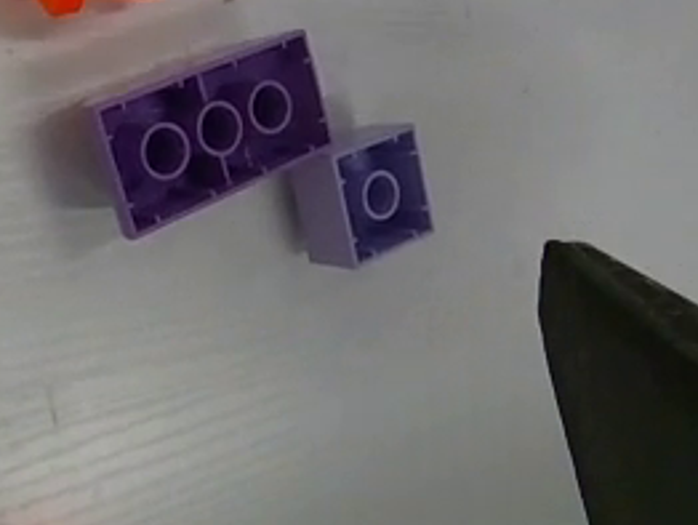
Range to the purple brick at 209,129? Approx. 252 millimetres.
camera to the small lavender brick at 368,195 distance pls Approx. 289 millimetres.
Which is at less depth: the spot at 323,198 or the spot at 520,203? The spot at 323,198.
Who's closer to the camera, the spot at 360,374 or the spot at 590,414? The spot at 590,414.
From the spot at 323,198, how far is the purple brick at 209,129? Approx. 40 millimetres.
